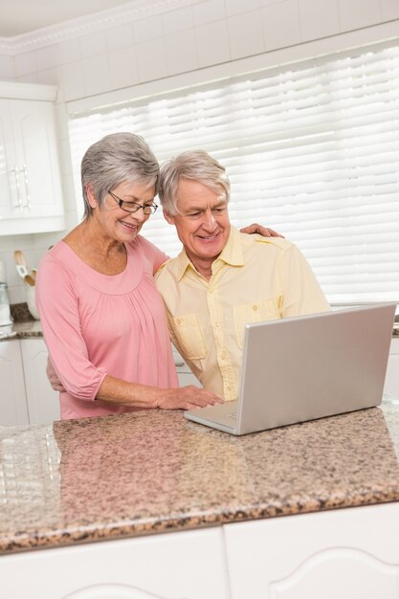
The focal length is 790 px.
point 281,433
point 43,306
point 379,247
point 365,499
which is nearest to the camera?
point 365,499

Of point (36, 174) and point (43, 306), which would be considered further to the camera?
point (36, 174)

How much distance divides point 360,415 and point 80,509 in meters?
0.65

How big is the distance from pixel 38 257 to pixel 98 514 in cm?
361

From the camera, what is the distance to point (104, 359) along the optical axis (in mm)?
2092

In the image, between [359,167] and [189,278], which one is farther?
[359,167]

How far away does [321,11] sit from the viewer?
3.57 metres

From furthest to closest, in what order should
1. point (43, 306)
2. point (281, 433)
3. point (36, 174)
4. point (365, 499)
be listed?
1. point (36, 174)
2. point (43, 306)
3. point (281, 433)
4. point (365, 499)

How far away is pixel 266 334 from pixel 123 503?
394 millimetres

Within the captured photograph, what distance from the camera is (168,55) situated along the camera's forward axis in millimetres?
4078

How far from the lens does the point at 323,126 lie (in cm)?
371

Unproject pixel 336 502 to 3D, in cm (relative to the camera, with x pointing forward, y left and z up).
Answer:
(125, -22, -32)

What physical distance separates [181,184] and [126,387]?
53cm

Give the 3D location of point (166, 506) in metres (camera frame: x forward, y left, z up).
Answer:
(1.26, 0.05, -0.33)

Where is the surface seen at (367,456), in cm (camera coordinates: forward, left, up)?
(139, -30, -28)

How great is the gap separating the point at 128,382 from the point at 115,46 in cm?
282

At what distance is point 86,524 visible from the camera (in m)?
1.24

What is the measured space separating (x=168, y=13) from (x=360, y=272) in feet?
5.46

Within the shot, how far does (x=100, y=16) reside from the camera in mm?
4215

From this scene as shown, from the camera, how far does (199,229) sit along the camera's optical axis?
2049 millimetres

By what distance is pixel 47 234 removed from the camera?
185 inches

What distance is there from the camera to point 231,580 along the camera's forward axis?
128 centimetres

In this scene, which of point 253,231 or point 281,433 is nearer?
point 281,433
